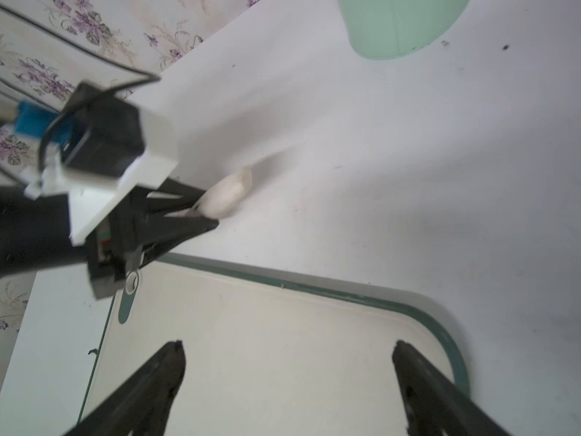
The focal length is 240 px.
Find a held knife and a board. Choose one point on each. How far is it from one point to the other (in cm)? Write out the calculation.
Held knife: pixel (229, 192), depth: about 22.8 cm
Board: pixel (271, 302), depth: about 21.5 cm
Offset across the image: about 9.9 cm
Depth offset = 22.8 - 21.5 = 1.3 cm
Total distance = sqrt(offset across the image^2 + depth offset^2) = sqrt(9.9^2 + 1.3^2) = 10.0 cm
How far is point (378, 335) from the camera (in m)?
0.167
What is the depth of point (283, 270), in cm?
21.7
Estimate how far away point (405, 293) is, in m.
0.166
